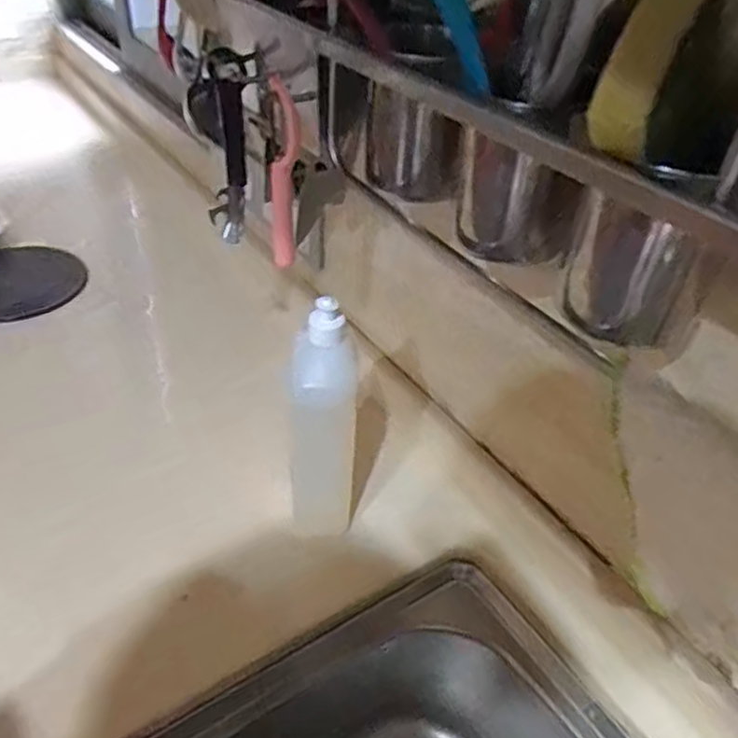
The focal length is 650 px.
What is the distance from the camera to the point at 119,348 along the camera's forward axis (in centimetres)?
113.5

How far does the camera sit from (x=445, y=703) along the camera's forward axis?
676mm

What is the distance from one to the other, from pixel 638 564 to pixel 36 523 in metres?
1.209

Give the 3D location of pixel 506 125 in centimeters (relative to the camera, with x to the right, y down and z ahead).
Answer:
(8.3, -14.7, 39.2)

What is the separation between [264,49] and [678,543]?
1.693ft

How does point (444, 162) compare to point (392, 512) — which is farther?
point (392, 512)

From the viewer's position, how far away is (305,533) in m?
0.640

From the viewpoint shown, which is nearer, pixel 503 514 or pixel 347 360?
pixel 347 360

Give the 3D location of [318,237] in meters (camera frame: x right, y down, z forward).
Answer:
(-0.059, -0.154, 0.761)

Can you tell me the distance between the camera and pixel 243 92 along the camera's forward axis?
1.846 ft

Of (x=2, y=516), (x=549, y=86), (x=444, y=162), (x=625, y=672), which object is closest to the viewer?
(x=549, y=86)

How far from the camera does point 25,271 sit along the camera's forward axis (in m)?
0.939

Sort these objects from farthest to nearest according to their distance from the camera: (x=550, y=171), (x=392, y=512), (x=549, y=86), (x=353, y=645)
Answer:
(x=392, y=512)
(x=353, y=645)
(x=550, y=171)
(x=549, y=86)

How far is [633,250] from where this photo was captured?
354 mm

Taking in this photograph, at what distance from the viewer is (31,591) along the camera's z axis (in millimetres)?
1189

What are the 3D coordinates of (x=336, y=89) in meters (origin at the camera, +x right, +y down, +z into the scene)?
(-0.025, -0.211, 0.490)

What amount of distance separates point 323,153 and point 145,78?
3.009 ft

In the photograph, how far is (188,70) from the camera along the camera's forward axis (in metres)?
0.800

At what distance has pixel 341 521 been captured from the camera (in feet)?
2.117

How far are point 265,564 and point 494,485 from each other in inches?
9.37

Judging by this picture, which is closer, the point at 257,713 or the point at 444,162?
the point at 444,162

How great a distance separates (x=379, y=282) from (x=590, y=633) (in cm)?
41.2

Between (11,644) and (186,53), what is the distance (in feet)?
3.452
